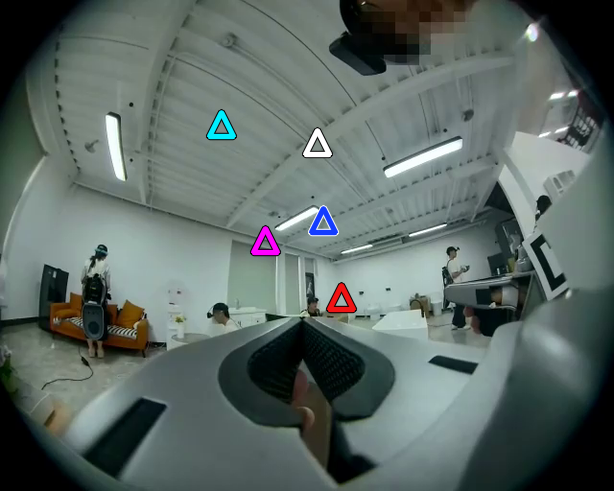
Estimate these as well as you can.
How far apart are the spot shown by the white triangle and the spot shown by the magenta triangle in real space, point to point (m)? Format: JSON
{"answer_m": 3.28}

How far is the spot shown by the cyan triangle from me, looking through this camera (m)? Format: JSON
{"answer_m": 1.22}

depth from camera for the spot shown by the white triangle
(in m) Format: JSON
{"answer_m": 1.47}

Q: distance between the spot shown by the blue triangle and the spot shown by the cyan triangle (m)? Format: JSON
{"answer_m": 2.90}

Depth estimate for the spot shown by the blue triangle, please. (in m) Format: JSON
{"answer_m": 3.62}

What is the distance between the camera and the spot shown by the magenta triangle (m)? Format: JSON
{"answer_m": 4.29}

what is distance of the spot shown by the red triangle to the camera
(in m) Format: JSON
{"answer_m": 5.63}

